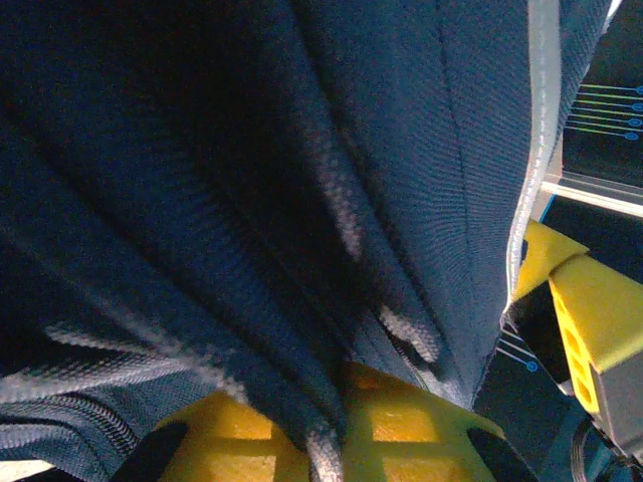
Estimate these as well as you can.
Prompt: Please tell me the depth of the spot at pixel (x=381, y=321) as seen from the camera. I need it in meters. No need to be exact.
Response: 0.09 m

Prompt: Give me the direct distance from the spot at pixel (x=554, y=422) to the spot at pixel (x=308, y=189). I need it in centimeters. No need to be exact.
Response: 82 cm

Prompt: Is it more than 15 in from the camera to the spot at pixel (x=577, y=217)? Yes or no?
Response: yes

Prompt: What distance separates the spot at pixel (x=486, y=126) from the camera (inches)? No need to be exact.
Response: 4 in

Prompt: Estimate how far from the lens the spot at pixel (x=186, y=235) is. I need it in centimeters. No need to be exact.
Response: 6 cm

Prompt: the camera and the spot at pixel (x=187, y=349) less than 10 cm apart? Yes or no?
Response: yes

